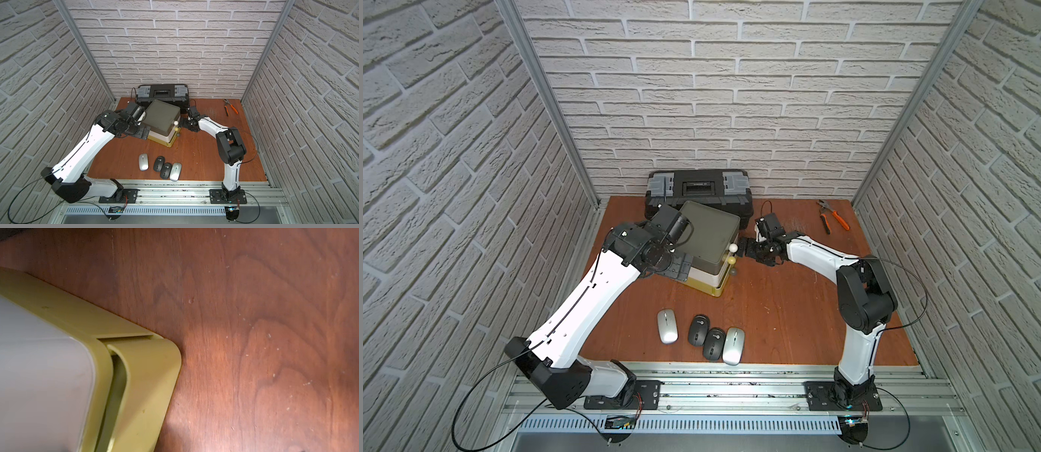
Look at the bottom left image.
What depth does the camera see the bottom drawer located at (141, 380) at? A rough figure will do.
I'd say 12 cm.

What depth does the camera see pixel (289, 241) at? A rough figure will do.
I'd say 13 cm.

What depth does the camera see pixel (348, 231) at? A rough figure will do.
I'd say 12 cm.

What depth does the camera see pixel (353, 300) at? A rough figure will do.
I'd say 12 cm.

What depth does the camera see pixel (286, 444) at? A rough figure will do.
I'd say 13 cm.

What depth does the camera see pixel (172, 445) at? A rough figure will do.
I'd say 17 cm.

